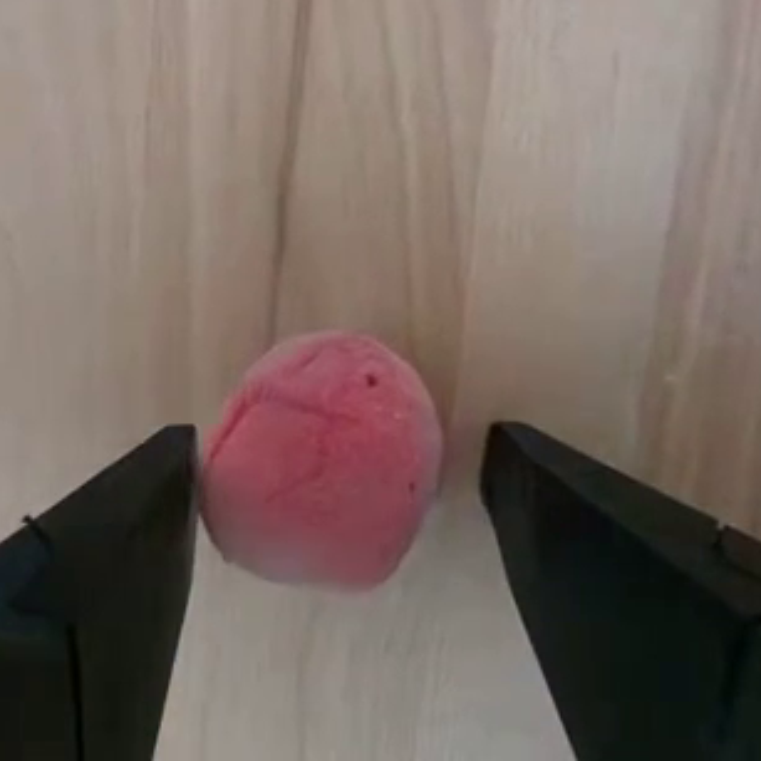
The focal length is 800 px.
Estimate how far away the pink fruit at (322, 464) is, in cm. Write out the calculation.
Actual span: about 3.3 cm
Opposite edges: (265, 579), (384, 342)
Span in the image = sqrt((384 - 265)^2 + (579 - 342)^2) = 265 px
Distance = focal length * actual span / span in the image = 800 * 3.3 / 265 = 10.0 cm
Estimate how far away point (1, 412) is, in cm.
12.4
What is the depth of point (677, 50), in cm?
9.9
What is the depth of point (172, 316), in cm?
11.6
